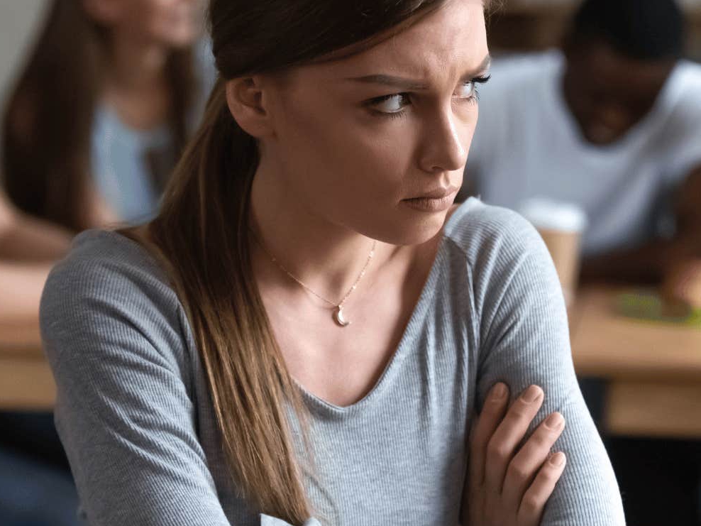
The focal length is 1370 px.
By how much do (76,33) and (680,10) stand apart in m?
1.17

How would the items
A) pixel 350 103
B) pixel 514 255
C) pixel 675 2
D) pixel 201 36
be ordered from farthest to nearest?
pixel 201 36, pixel 675 2, pixel 514 255, pixel 350 103

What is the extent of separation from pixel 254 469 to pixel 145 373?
0.11 m

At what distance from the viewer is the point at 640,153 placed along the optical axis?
261cm

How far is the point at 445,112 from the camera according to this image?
1.03m

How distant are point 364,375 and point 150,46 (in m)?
1.76

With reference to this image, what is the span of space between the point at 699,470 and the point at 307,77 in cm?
152

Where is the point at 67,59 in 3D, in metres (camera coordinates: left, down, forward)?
(0.56, -0.40, 2.71)

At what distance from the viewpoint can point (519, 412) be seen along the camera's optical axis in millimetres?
1134

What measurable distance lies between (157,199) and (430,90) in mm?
1893

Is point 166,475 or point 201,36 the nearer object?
point 166,475

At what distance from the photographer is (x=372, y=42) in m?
1.01

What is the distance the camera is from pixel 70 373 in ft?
3.58

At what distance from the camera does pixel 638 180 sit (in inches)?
102

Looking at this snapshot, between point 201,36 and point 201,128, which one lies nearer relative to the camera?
point 201,128

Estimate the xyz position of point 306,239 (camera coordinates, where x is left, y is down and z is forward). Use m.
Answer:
(0.04, -0.02, 1.19)

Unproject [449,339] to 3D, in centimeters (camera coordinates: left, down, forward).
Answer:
(-9, 7, 118)

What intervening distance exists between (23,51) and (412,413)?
304 centimetres

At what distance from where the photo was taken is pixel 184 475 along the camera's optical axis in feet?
3.43

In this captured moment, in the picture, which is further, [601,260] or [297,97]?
[601,260]

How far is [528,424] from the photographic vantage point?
44.6 inches

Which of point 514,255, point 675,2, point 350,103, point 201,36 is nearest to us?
point 350,103

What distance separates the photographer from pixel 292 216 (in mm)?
1178
